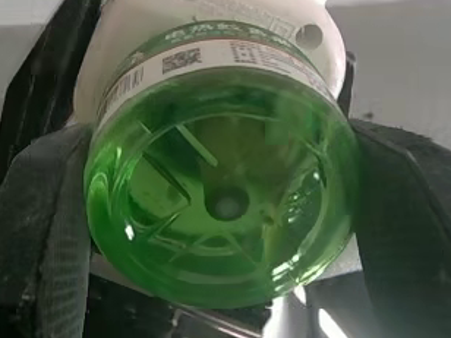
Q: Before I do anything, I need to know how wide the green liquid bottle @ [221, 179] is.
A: 1.6 inches
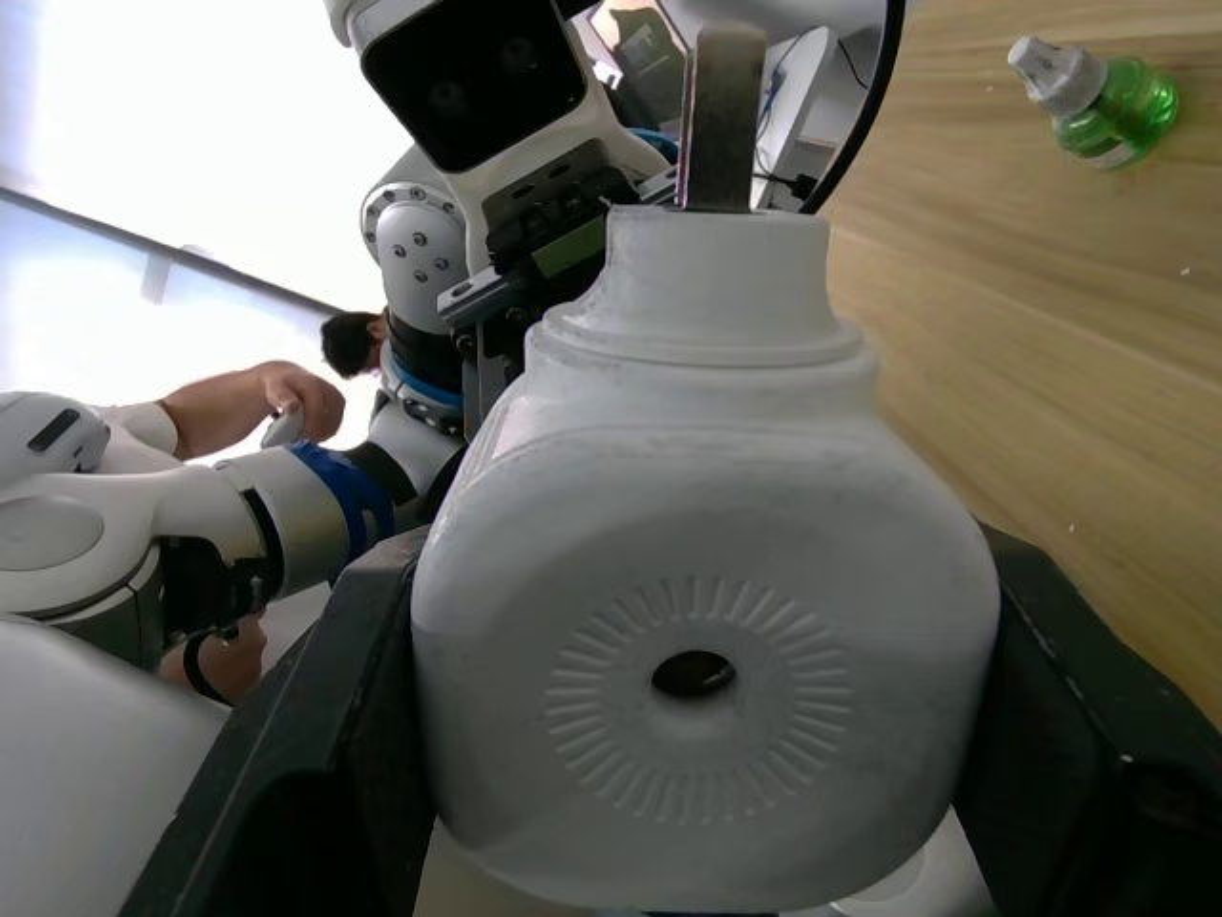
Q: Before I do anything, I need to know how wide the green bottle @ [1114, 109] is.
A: 1.8 inches
